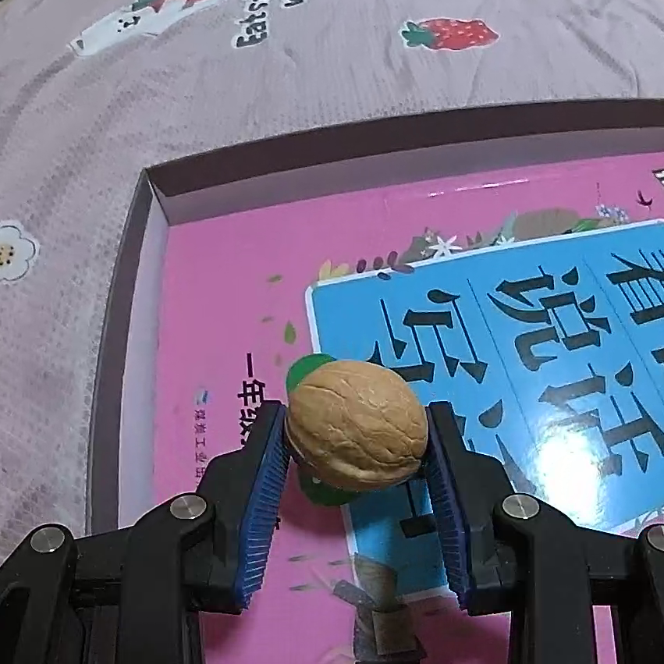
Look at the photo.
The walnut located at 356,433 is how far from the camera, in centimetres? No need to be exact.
It's about 10 centimetres away.
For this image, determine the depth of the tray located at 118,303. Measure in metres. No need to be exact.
The camera is 0.15 metres from the tray located at 118,303.
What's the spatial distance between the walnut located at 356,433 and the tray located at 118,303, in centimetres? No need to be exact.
Roughly 10 centimetres in a straight line.
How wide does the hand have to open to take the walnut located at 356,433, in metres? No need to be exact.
That'd be about 0.03 metres.
